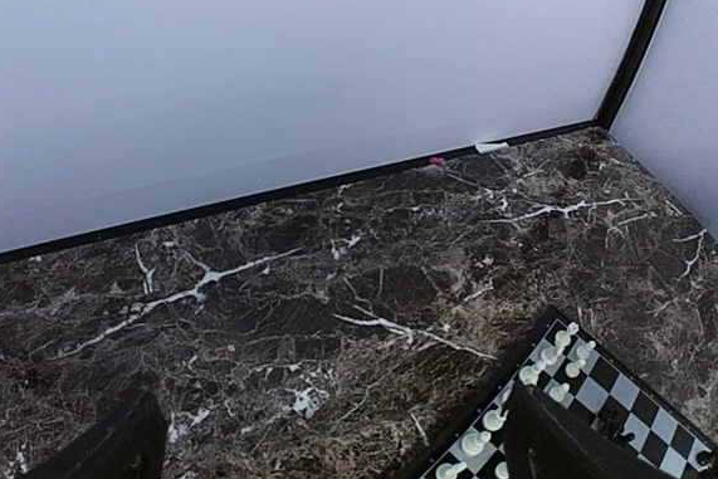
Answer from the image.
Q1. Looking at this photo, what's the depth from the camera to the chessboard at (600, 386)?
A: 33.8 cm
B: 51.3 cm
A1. A

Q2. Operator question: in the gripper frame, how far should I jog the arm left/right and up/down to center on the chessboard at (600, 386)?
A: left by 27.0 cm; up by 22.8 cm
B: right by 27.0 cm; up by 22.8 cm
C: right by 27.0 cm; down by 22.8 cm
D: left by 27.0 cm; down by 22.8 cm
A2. C

